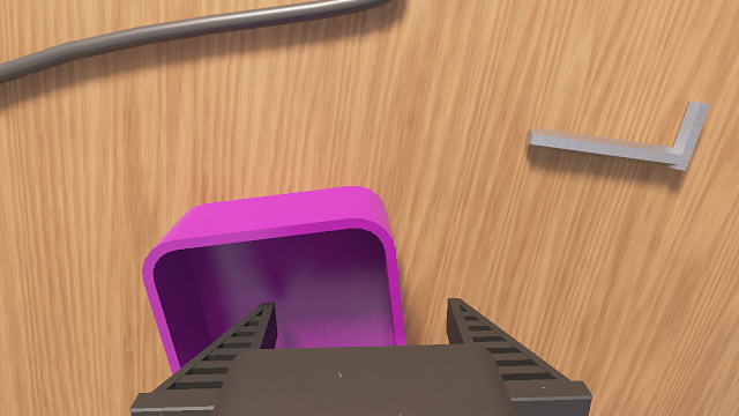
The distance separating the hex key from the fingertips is 0.102 metres.
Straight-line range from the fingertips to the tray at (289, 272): 0.030 metres.
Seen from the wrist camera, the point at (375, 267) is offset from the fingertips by 0.005 metres to the right.
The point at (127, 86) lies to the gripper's left.
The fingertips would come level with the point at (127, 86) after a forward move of 0.015 metres.
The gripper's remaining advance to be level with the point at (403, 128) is 0.016 metres.
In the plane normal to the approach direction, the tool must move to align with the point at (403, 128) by 0.014 metres to the right and 0.060 metres up.
